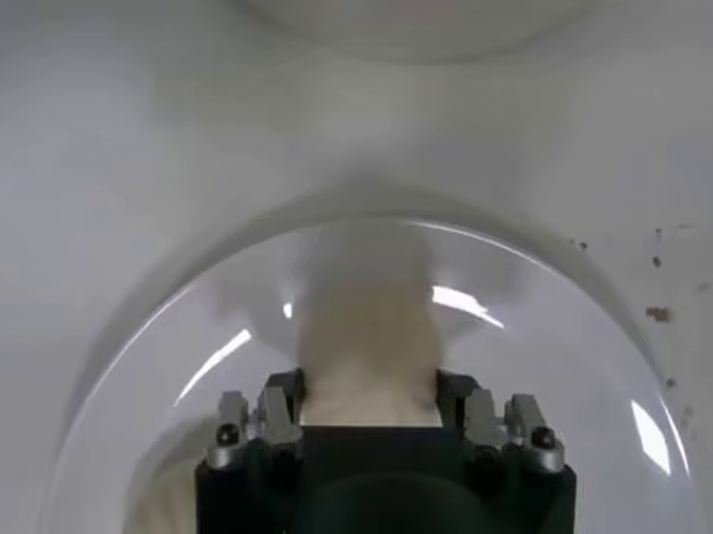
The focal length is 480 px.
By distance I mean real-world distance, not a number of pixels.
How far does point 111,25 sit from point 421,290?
216mm

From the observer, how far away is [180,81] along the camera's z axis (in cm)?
25.0

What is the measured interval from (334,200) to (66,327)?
0.501 feet

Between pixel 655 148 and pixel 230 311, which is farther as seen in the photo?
pixel 655 148

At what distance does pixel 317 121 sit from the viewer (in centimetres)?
25.5

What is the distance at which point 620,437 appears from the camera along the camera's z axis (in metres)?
0.254

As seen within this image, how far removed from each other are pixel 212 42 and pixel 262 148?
0.206 feet

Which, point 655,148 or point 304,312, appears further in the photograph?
point 655,148

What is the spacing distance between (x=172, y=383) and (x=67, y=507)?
0.072 metres

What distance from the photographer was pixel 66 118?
24.4 centimetres

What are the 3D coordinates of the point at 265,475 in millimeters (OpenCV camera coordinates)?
(-27, 62, 139)

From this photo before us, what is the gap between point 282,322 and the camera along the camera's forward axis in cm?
23.6

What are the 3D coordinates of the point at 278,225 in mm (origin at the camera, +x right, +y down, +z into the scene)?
(-42, -22, 251)

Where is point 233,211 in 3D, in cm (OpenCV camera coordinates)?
(-6.5, -2.9, 24.9)

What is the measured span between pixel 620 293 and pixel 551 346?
55mm

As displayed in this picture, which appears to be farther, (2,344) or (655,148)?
(655,148)

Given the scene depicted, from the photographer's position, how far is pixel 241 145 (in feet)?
0.823

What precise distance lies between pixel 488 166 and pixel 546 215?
42 mm

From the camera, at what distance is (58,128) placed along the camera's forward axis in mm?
243

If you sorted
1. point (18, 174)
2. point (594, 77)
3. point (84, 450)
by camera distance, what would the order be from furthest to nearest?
point (594, 77) → point (18, 174) → point (84, 450)

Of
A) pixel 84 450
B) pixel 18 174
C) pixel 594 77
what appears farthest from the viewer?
pixel 594 77

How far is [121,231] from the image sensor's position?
0.243m

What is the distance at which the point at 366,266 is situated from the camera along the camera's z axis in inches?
9.32
